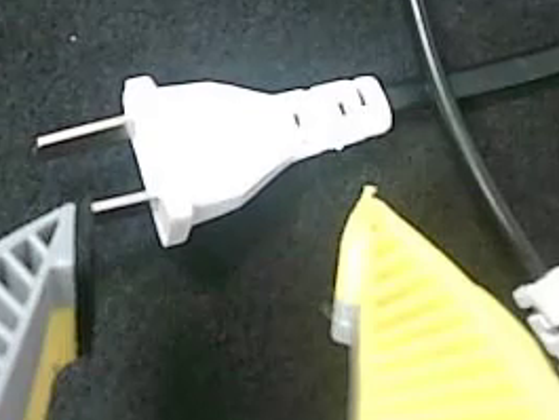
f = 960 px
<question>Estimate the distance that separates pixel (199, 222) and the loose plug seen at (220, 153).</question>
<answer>1.5 cm</answer>
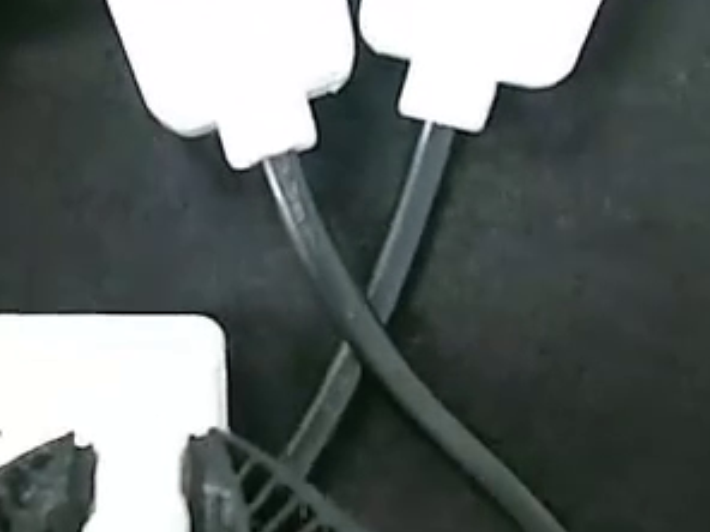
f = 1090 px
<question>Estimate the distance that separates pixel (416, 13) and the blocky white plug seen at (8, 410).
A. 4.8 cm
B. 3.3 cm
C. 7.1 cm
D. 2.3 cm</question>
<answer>C</answer>
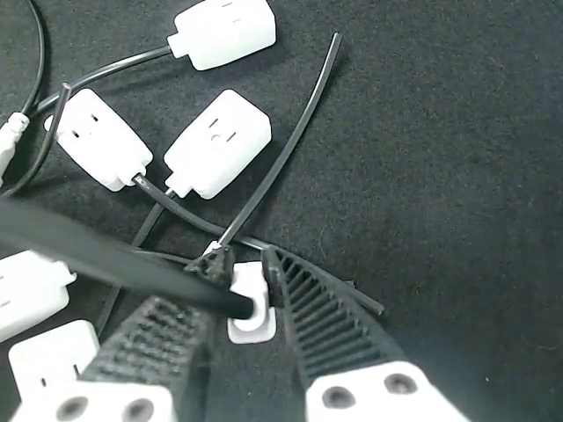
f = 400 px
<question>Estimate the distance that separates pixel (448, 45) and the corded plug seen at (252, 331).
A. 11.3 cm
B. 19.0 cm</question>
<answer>B</answer>
